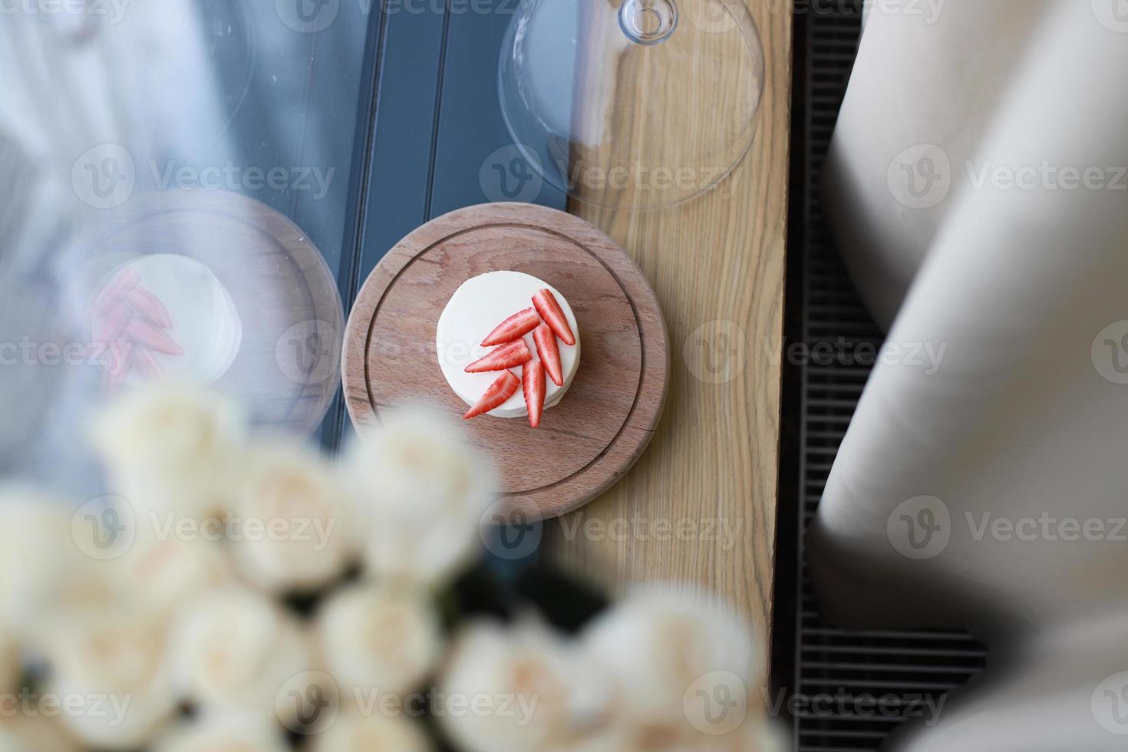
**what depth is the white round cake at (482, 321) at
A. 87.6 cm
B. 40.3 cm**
A

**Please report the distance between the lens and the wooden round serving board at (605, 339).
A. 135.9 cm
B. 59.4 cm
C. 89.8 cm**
C

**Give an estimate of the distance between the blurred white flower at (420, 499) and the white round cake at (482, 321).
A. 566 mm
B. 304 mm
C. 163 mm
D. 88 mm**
B

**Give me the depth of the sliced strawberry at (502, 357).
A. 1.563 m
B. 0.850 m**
B

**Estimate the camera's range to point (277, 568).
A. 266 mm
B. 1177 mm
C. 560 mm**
C

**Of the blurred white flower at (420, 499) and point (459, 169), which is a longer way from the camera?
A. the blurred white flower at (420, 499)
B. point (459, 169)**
B

